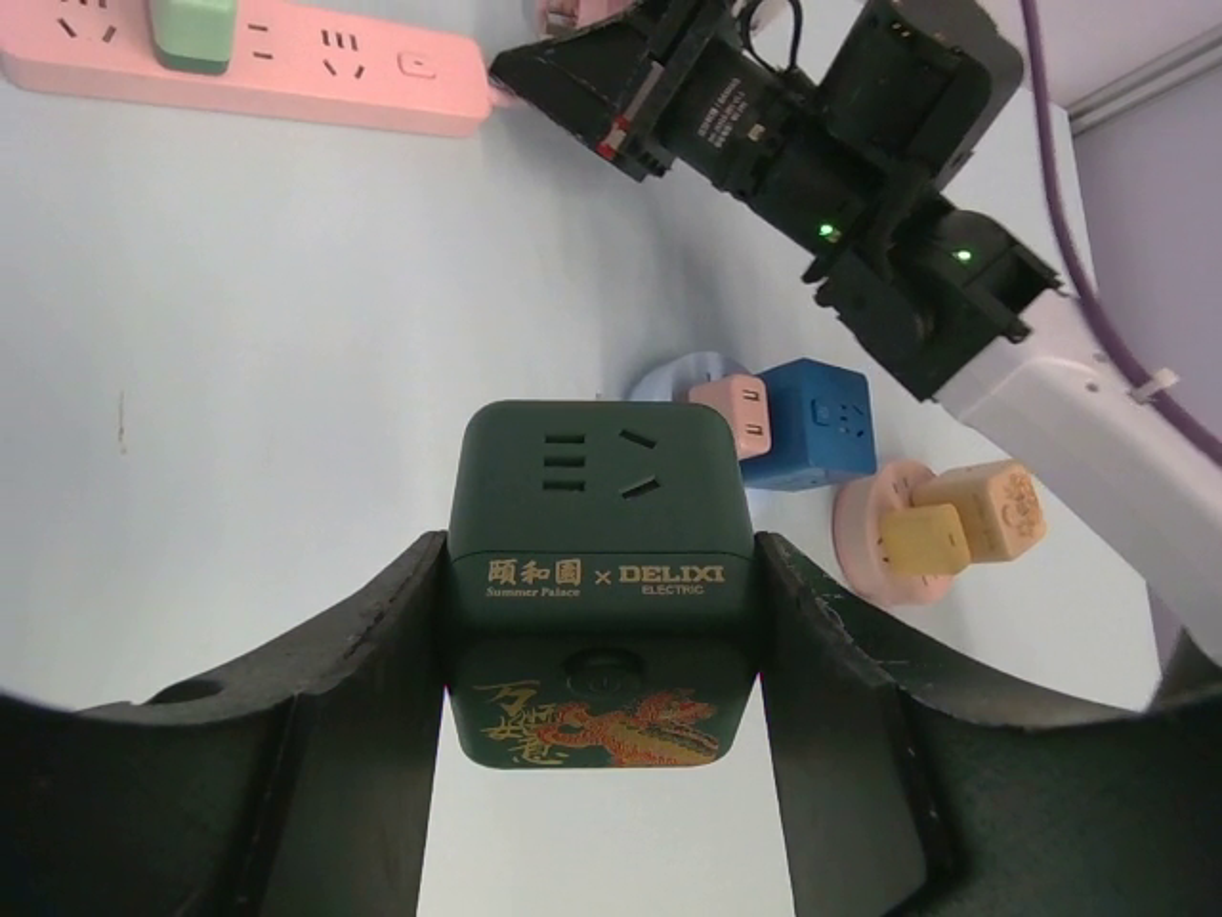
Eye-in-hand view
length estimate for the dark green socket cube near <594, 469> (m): 0.072
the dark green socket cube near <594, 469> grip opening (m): 0.051
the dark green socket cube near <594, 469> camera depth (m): 0.142
